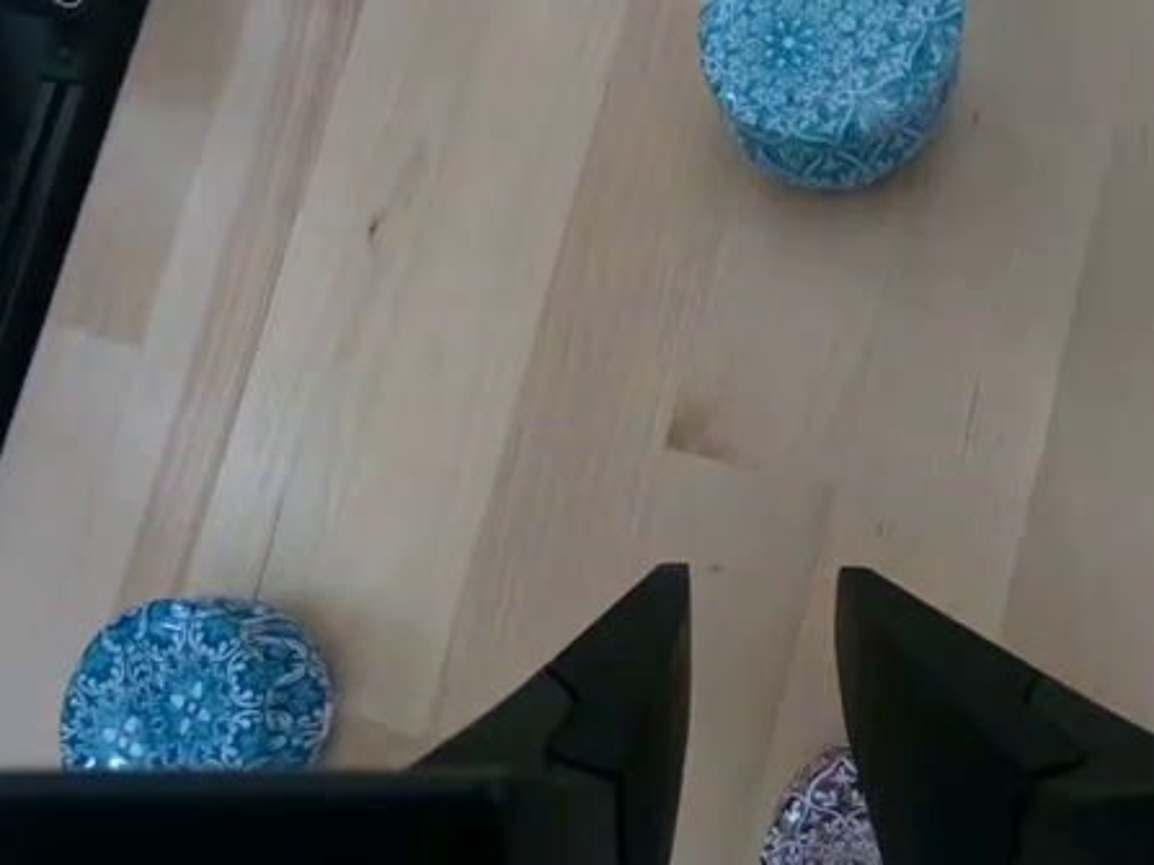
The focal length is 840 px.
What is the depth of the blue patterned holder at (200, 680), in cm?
20.4
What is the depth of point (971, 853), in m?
0.066
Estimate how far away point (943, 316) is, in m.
0.209
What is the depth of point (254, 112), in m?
0.270
